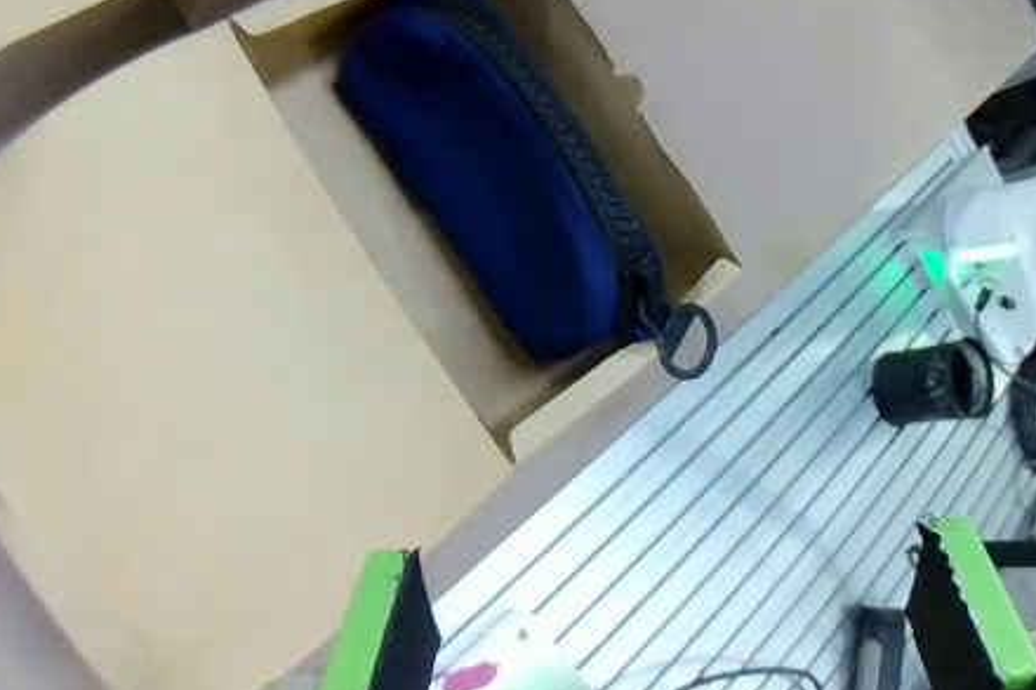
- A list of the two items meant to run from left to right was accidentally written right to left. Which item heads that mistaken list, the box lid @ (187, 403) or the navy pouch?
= the navy pouch
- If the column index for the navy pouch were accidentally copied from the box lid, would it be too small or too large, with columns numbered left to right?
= too small
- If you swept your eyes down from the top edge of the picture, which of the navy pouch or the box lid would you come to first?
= the navy pouch
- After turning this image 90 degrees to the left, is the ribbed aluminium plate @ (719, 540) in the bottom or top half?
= top
